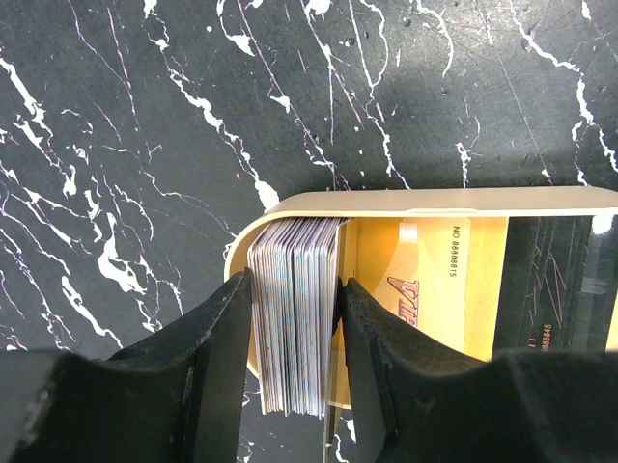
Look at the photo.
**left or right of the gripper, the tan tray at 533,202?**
right

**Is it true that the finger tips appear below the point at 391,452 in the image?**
no

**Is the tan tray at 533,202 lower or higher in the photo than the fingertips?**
higher

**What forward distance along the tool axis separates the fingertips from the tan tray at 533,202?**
15mm

